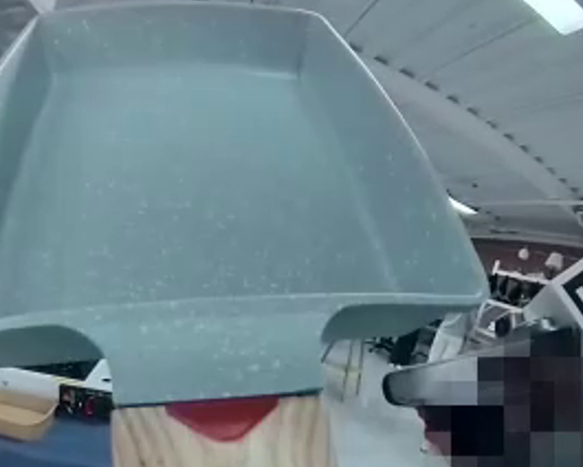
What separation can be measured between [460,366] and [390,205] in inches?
4.77

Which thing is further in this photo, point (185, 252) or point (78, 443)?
point (78, 443)

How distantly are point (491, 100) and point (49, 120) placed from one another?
3.366m

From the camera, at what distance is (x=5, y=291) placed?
0.094m

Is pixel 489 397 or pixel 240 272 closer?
pixel 240 272

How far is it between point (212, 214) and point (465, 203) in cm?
521.4

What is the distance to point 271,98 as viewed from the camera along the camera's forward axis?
7.20 inches

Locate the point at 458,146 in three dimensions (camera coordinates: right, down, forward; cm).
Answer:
(175.8, -99.1, 361.5)

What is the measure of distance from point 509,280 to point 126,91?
4992mm

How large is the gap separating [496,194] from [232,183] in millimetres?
5059

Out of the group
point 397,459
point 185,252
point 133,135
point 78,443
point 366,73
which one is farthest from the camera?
point 397,459

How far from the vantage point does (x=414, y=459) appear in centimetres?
203.9

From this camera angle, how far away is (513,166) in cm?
325.3

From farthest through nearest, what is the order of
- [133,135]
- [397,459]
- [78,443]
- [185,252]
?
[397,459]
[78,443]
[133,135]
[185,252]

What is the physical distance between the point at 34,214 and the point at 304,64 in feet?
0.534

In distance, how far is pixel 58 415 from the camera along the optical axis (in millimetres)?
524

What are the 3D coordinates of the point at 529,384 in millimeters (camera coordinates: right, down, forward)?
(149, 78, 171)

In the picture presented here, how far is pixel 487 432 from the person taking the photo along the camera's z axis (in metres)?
0.173

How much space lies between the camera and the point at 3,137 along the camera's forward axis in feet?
0.397

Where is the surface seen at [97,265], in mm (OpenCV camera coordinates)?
(-69, 8, 108)

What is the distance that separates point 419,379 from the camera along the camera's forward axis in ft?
0.657

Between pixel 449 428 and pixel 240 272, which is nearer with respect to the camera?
pixel 240 272

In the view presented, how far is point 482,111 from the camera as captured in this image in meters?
2.991
